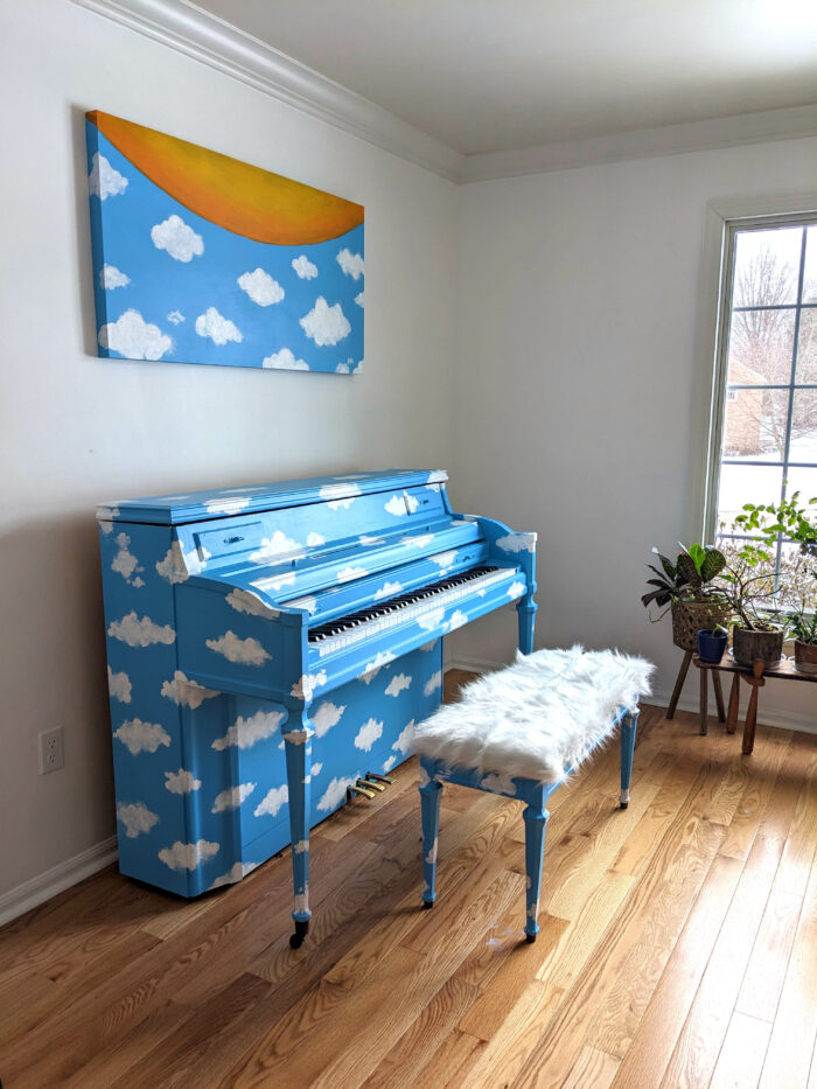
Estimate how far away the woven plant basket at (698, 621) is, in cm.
337.3
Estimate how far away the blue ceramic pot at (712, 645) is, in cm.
327.1
